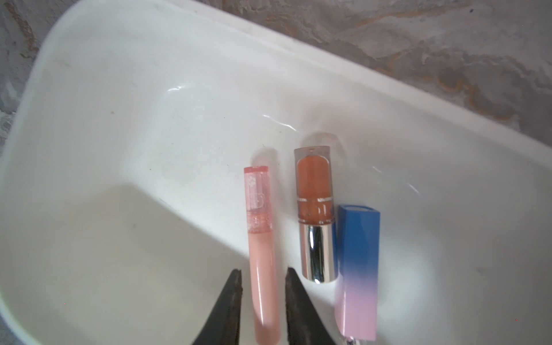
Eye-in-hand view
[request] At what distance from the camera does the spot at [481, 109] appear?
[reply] ~12.2 cm
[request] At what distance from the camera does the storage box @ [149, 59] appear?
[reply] ~11.1 cm
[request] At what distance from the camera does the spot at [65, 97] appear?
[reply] ~9.6 cm
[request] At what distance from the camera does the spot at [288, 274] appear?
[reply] ~8.8 cm
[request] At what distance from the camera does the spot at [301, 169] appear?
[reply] ~11.8 cm
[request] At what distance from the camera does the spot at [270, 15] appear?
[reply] ~14.1 cm
